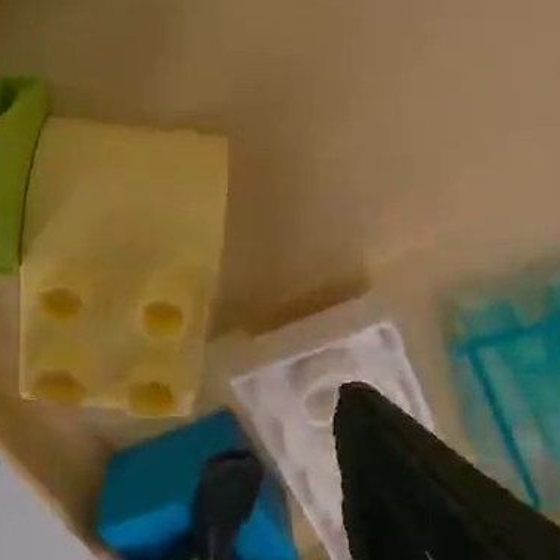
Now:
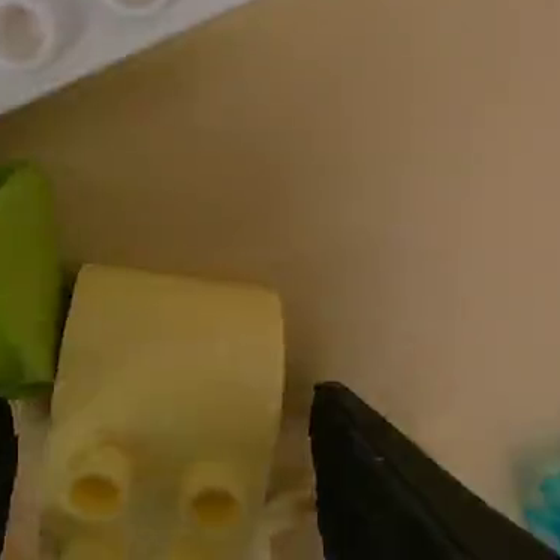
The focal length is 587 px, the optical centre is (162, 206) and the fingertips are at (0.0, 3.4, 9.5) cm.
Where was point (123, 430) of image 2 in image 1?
[84, 254]
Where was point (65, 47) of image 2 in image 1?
out of view
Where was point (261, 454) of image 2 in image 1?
[205, 277]
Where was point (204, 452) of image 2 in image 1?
[154, 270]
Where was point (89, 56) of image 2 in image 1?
out of view
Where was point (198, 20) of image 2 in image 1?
out of view
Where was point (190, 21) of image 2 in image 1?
out of view
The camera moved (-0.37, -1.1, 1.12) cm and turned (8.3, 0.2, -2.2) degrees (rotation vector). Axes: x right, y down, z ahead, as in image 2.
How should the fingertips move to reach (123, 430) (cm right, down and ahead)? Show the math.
Same point in image 1: (84, 254)
Lens distortion: small
Corrected for the turn = (84, 254) rotated by (-8.3, -0.2, 2.2) degrees = (77, 338)
Shift in y = 338 − 430 = -92 px
Pixels from centre = 338 − 206 = 132 px
Depth = (focal length × move down − pixels from centre × move ahead) ÷ shift = (587 × (-1.1) − 132 × 1.12) ÷ (-92) = (-645.7 − 147.84) ÷ (-92) = -793.54 ÷ (-92) = 8.6 cm
Right of the camera = (x − centre x) × depth ÷ focal length = (123 − 162) × 8.6 ÷ 587 = -0.6 cm
Down from the camera = (y − centre y) × depth ÷ focal length = (430 − 206) × 8.6 ÷ 587 = 3.3 cm
From the fingertips = (right, down, depth) − fingertips = (-0.6, 3.3, 8.6) − (0.0, 3.4, 9.5) = (-0.6, -0.1, -0.9) cm
Is that point where the fingertips would close? yes
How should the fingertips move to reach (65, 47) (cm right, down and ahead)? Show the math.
Same point in image 1: out of view, so can't triangulate
Depth by eye ≈ 7.9 cm
Right of the camera = (x − centre x) × depth ÷ focal length = (65 − 162) × 7.9 ÷ 587 = -1.3 cm
Down from the camera = (y − centre y) × depth ÷ focal length = (47 − 206) × 7.9 ÷ 587 = -2.1 cm
From the fingertips = (right, down, depth) − fingertips = (-1.3, -2.1, 7.9) − (0.0, 3.4, 9.5) = (-1.3, -5.5, -1.6) cm
Is that point where the fingertips would close? no
